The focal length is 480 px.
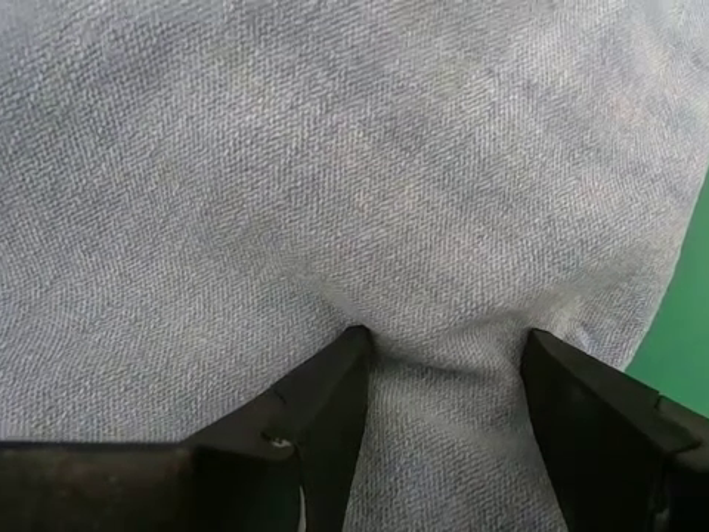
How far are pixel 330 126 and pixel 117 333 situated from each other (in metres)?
0.063

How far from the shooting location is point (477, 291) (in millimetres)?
101

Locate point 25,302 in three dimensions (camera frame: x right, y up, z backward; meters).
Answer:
(-0.069, -0.008, -0.105)

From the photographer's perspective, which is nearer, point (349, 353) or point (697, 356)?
point (349, 353)

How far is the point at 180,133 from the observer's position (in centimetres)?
9.8

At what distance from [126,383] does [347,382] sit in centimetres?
5.2

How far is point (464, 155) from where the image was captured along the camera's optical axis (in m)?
0.100

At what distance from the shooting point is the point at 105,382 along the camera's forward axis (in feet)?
0.341

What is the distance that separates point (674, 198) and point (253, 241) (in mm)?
102

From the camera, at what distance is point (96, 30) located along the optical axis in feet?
0.307

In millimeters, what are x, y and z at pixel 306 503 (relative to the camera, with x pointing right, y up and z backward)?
(-6, -31, -63)

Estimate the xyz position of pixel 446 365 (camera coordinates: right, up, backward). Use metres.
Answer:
(0.020, -0.022, -0.104)

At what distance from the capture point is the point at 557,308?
0.108 m

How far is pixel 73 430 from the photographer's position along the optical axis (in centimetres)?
10.3

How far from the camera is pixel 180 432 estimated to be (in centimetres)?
10.4

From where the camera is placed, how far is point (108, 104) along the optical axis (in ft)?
0.320

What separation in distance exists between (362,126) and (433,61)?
0.78 inches

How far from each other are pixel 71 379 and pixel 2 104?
0.183ft

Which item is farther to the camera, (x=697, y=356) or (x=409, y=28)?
(x=697, y=356)
